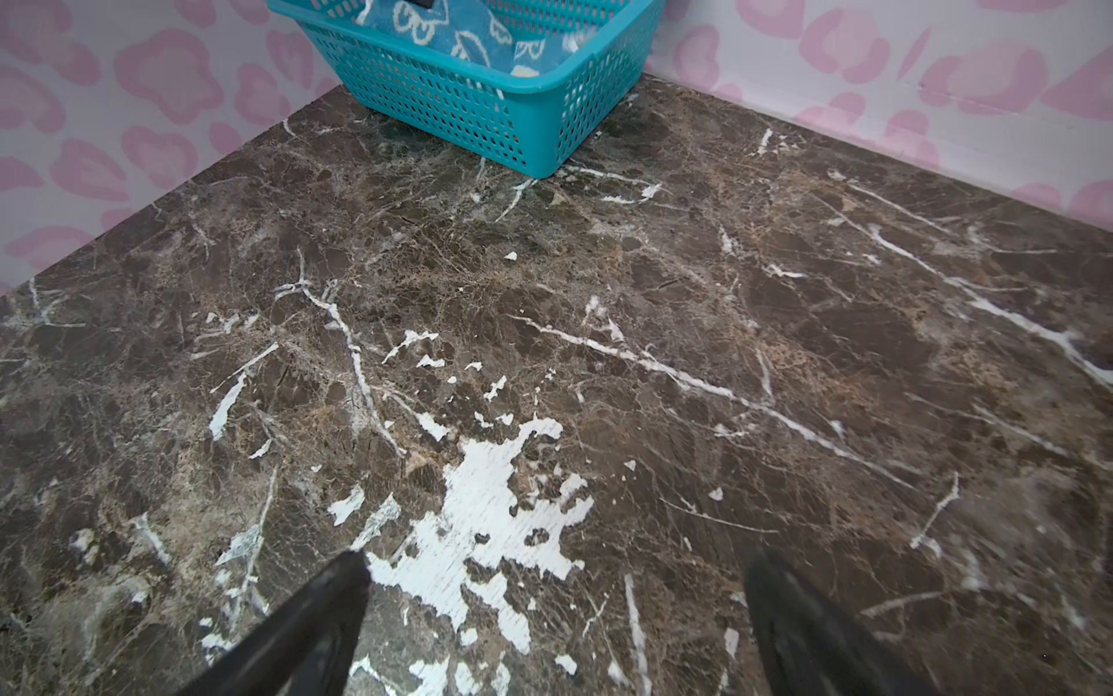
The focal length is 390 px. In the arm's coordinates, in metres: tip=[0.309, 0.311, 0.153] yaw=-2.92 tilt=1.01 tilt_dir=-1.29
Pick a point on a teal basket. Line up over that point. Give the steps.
Teal basket: pixel (523, 122)
Where the gripper would land: (574, 588)
Offset right in the picture ≈ -0.027 m
Offset up in the picture ≈ 0.302 m
Picture right, in the arm's axes = (cos(yaw), sin(yaw)) = (cos(-2.92), sin(-2.92)) = (-0.976, -0.220)
Picture up, in the arm's axes = (-sin(yaw), cos(yaw)) = (0.220, -0.976)
Move = offset right * picture right + offset up * picture up = -0.027 * (-0.976, -0.220) + 0.302 * (0.220, -0.976) = (0.093, -0.289) m
New position = tip + move = (0.309, 0.311) + (0.093, -0.289) = (0.402, 0.022) m
Length of the move = sqrt(0.093^2 + (-0.289)^2) = 0.304 m
Lined up before the move (within 0.02 m)? 0.304 >= 0.02, so no
